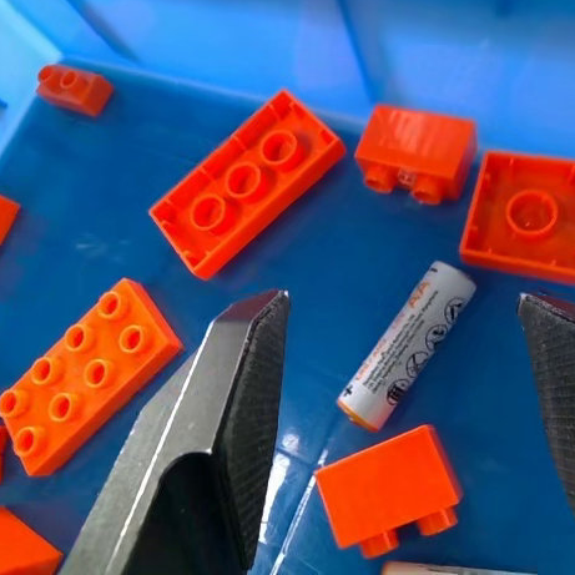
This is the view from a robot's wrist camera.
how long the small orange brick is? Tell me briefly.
0.032 meters end to end.
